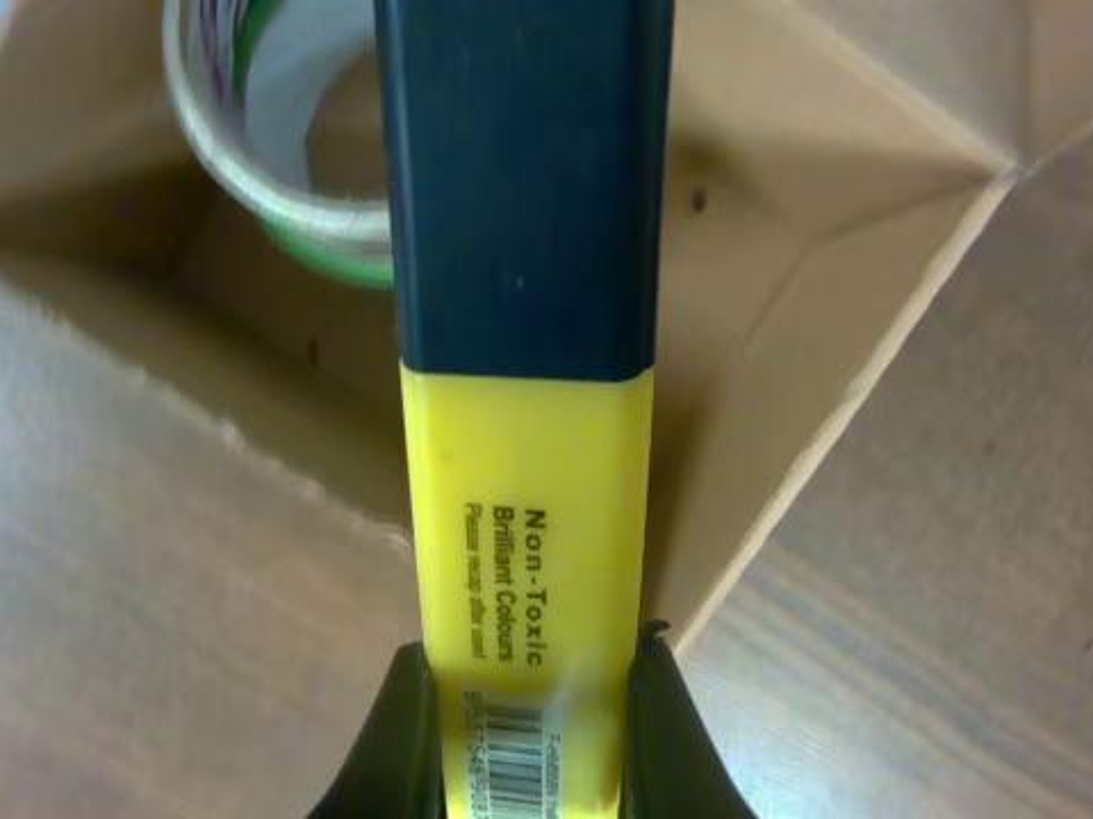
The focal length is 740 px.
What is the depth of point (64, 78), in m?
0.168
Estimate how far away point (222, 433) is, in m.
0.156
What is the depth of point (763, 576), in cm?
26.4
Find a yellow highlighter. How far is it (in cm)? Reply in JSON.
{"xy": [527, 80], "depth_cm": 5.8}
